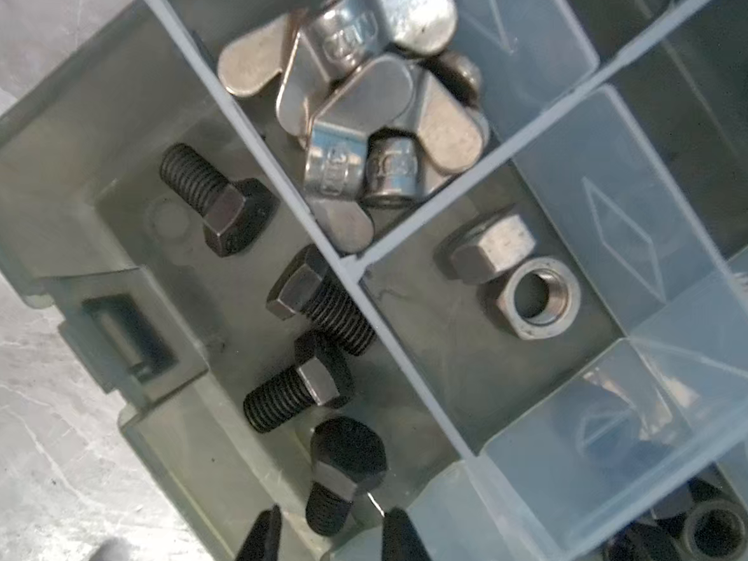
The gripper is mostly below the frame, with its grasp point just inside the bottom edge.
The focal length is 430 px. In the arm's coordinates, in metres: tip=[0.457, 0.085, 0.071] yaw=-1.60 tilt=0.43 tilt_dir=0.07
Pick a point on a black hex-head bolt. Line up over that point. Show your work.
Black hex-head bolt: pixel (346, 473)
Going straight down, the gripper lands at: (332, 470)
Offset right in the picture: about 0.004 m
Offset up in the picture: about -0.001 m
Picture right, in the arm's axes = (cos(yaw), sin(yaw)) = (cos(-1.60), sin(-1.60)) = (-0.029, -1.000)
Picture up, in the arm's axes = (-sin(yaw), cos(yaw)) = (1.000, -0.029)
Move = offset right * picture right + offset up * picture up = 0.004 * (-0.029, -1.000) + (-0.001) * (1.000, -0.029) = (-0.001, -0.004) m
New position = tip + move = (0.457, 0.085) + (-0.001, -0.004) = (0.456, 0.081) m
Length of the move = sqrt((-0.001)^2 + (-0.004)^2) = 0.004 m
Lined up already (within 0.02 m)? 0.004 < 0.02, so yes
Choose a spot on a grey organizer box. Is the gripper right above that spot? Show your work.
Grey organizer box: pixel (18, 201)
Going straight down, the gripper lands at: (332, 470)
Offset right in the picture: about -0.082 m
Offset up in the picture: about 0.071 m
Picture right, in the arm's axes = (cos(yaw), sin(yaw)) = (cos(-1.60), sin(-1.60)) = (-0.029, -1.000)
Picture up, in the arm's axes = (-sin(yaw), cos(yaw)) = (1.000, -0.029)
Move = offset right * picture right + offset up * picture up = -0.082 * (-0.029, -1.000) + 0.071 * (1.000, -0.029) = (0.073, 0.080) m
New position = tip + move = (0.457, 0.085) + (0.073, 0.080) = (0.530, 0.165) m
Length of the move = sqrt(0.073^2 + 0.080^2) = 0.108 m
Lined up (within 0.02 m)? 0.108 >= 0.02, so no
